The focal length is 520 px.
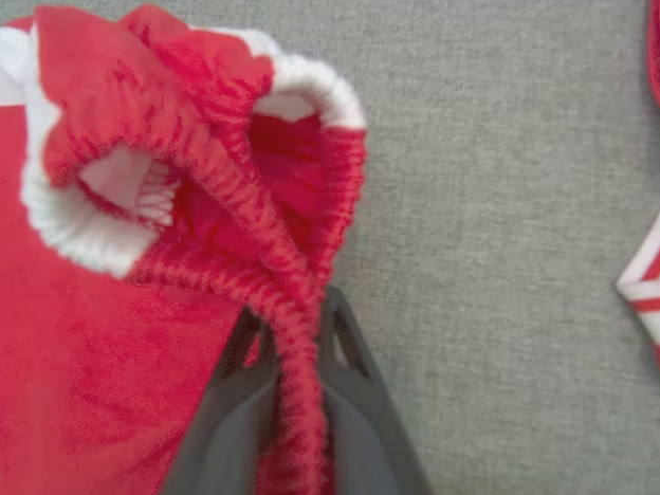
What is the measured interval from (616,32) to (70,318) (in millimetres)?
184

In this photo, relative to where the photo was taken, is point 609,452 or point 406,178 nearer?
point 609,452

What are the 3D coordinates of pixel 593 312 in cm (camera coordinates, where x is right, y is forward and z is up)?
(6.8, 13.7, -1.7)

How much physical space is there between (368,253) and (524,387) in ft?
0.175

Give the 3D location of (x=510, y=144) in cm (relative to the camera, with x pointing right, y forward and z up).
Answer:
(5.1, 15.3, 3.0)

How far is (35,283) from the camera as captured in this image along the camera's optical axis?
15.7 cm

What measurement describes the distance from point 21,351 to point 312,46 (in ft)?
0.438

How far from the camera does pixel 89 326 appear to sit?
5.94 inches

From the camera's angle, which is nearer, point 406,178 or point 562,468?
point 562,468

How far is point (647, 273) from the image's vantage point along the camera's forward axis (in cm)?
13.4

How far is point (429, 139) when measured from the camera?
6.15 inches

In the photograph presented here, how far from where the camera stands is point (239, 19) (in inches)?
7.07

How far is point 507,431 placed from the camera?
0.433 feet

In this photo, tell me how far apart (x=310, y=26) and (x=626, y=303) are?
126 mm

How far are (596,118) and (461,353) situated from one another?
7.7 cm

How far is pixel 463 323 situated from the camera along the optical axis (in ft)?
0.459

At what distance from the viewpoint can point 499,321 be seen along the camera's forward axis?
0.455 feet

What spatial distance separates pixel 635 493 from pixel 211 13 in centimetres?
19.1

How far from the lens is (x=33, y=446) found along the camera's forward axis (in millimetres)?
144

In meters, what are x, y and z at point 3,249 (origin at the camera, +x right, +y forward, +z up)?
(-0.103, 0.159, 0.000)
